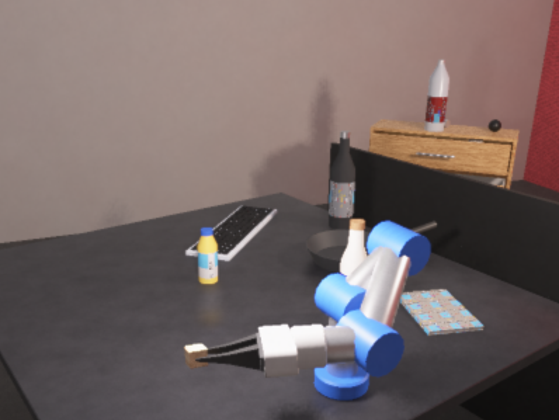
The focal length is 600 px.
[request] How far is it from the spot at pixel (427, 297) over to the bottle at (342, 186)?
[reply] It comes to 0.53 m.
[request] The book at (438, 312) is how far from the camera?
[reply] 1.35 m or so.
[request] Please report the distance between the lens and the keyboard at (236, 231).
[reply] Roughly 1.81 m from the viewpoint.
